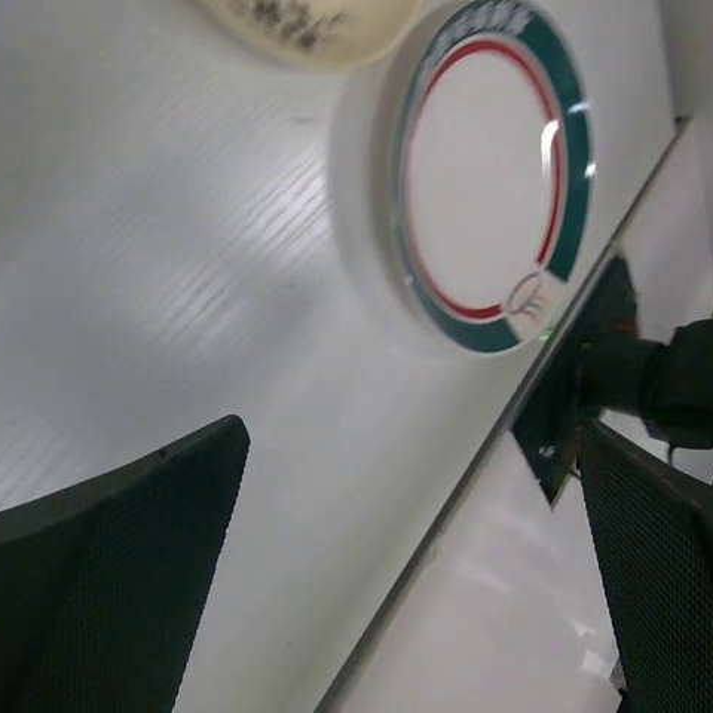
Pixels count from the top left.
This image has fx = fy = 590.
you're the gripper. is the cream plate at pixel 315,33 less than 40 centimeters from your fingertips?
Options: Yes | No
Yes
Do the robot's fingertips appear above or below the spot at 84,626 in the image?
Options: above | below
above
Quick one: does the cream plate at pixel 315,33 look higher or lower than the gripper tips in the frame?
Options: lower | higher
higher
